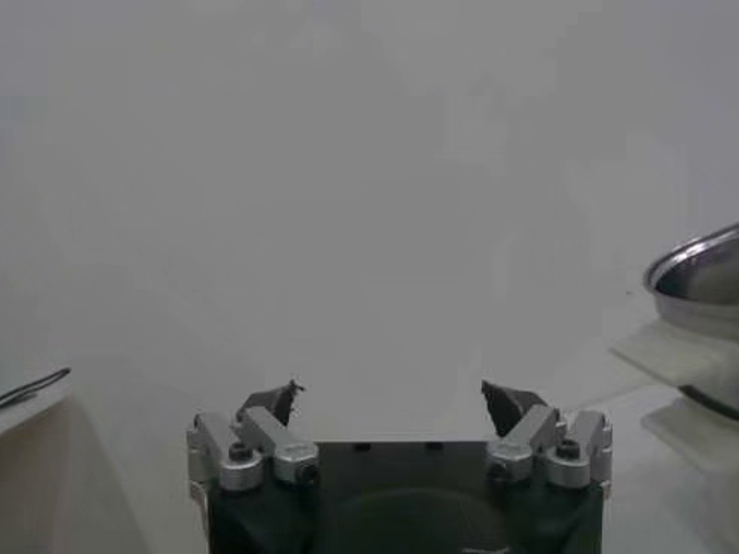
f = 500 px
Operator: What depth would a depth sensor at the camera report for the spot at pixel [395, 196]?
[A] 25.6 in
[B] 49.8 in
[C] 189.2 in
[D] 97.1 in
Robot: A
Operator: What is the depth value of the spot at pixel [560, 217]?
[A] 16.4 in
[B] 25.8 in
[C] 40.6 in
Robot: B
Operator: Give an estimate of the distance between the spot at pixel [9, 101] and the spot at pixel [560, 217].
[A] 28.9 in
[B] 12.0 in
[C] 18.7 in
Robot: A
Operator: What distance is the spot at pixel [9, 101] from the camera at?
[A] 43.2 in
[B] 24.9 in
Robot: B
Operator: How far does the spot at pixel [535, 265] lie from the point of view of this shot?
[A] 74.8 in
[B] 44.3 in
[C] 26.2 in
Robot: C
